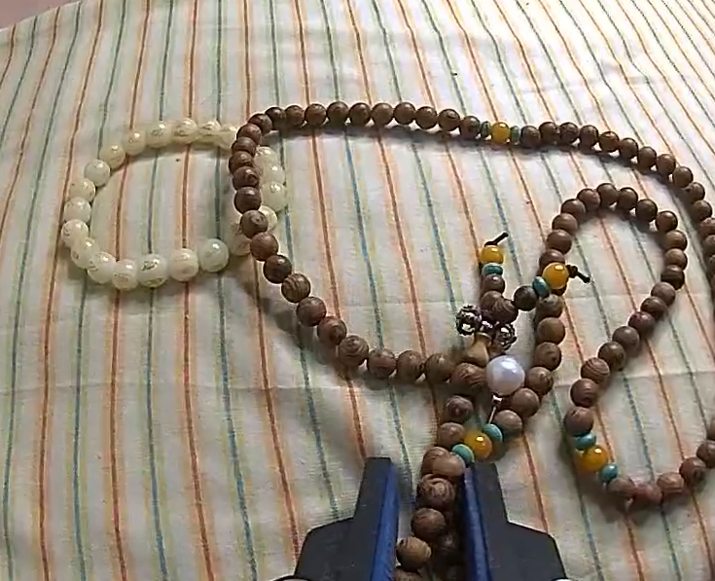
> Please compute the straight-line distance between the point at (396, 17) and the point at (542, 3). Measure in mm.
61 mm
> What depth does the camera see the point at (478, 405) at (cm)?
12.8 cm
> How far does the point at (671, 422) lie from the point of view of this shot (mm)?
126 mm
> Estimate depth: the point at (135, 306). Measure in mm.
138 mm
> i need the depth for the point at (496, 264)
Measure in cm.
14.3 cm
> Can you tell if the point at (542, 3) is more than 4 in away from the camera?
Yes
